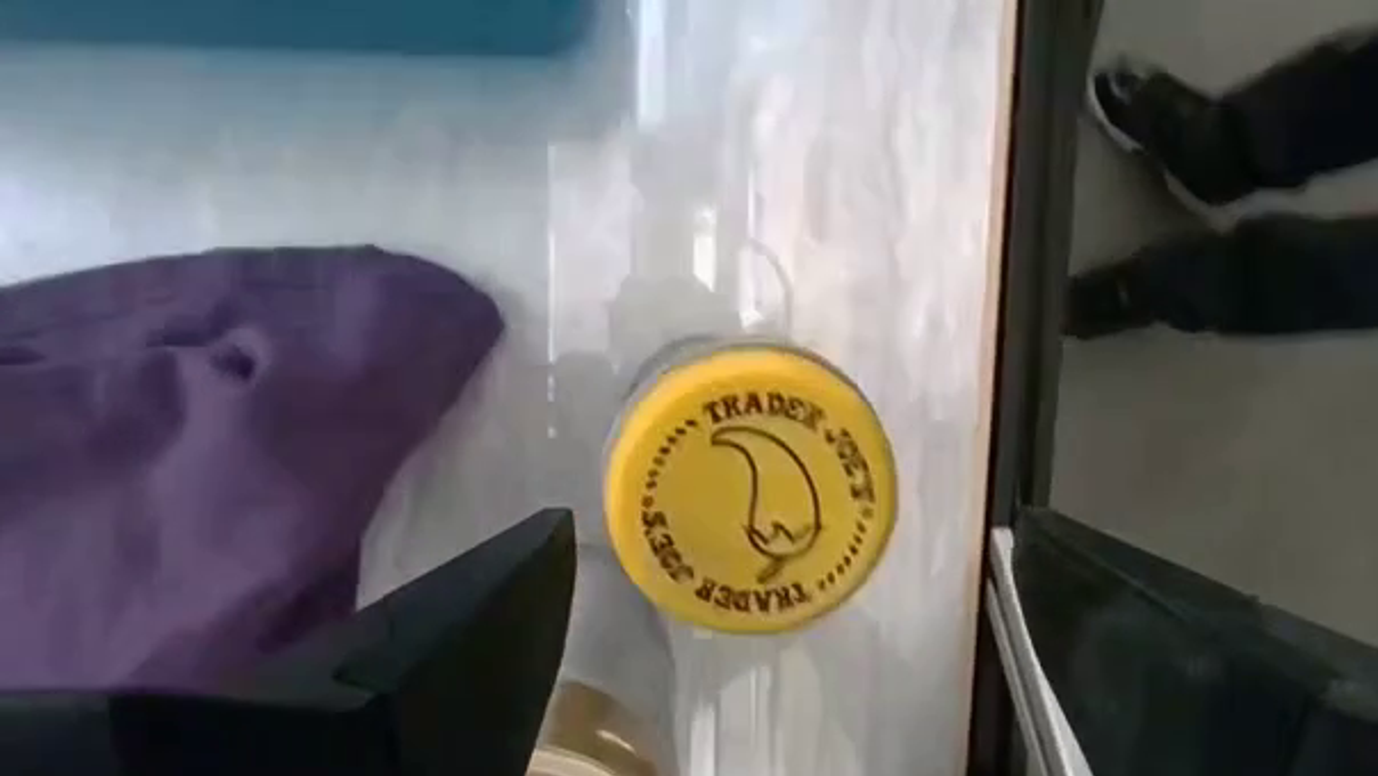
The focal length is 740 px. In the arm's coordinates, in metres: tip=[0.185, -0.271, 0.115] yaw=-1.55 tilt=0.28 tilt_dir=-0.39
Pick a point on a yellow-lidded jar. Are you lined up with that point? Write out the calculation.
Yellow-lidded jar: at (747, 471)
Spot straight below the gripper: (790, 529)
Offset right in the image ≈ -0.008 m
Offset up in the image ≈ 0.010 m
Image right, in the arm's axes = (cos(yaw), sin(yaw)) = (cos(-1.55), sin(-1.55)) = (0.021, -1.000)
Image up, in the arm's axes = (-sin(yaw), cos(yaw)) = (1.000, 0.021)
Move = offset right × image right + offset up × image up = -0.008 × (0.021, -1.000) + 0.010 × (1.000, 0.021) = (0.010, 0.008) m
Target = tip + move = (0.185, -0.271) + (0.010, 0.008) = (0.195, -0.263) m
Distance to move = √(0.010² + 0.008²) = 0.013 m
Lined up (within 0.02 m)? 0.013 < 0.02, so yes
